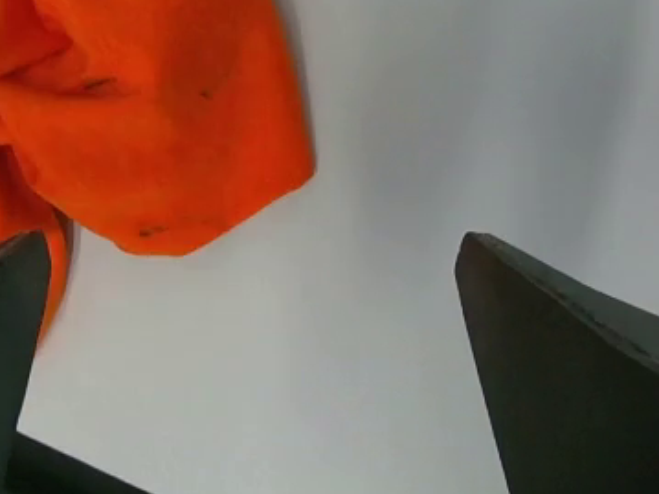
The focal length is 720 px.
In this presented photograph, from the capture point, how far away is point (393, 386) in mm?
296

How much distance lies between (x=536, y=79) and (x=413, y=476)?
16.0 cm

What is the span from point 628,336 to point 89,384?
300mm

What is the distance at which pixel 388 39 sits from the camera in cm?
26.9

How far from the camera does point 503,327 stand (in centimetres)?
13.4

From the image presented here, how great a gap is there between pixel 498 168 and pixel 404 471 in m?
0.126

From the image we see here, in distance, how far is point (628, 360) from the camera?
0.309ft

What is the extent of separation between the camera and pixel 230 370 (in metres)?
0.320

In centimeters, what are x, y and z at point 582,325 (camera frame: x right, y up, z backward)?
(3.4, -1.0, -10.5)

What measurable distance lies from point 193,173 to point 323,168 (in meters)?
0.051

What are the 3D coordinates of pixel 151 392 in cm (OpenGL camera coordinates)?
(-8.4, -6.6, -33.7)

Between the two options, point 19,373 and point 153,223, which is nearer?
point 19,373

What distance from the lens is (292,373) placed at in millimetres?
310

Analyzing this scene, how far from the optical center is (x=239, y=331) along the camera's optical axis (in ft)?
1.032

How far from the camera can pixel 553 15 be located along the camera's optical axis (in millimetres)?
250

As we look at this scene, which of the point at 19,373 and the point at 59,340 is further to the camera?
the point at 59,340

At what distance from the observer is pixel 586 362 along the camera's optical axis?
4.11 inches

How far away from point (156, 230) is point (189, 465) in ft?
0.387

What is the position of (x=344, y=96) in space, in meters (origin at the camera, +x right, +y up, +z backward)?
(0.004, 0.059, -0.279)

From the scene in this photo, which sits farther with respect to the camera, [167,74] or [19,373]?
[167,74]

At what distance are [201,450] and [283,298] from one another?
86mm
